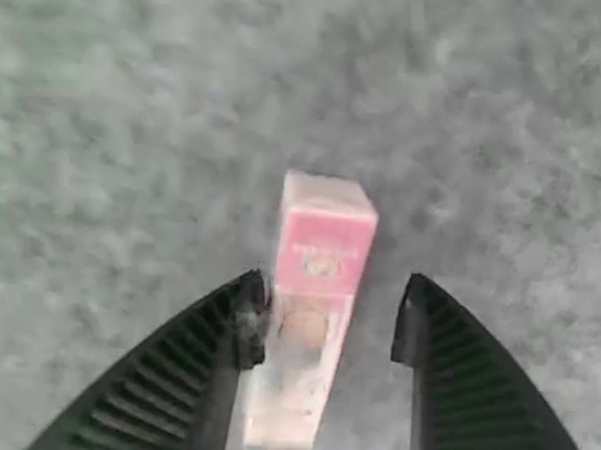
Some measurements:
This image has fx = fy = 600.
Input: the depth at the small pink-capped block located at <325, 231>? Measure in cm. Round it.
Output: 10
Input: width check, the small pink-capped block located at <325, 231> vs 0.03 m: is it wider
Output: no
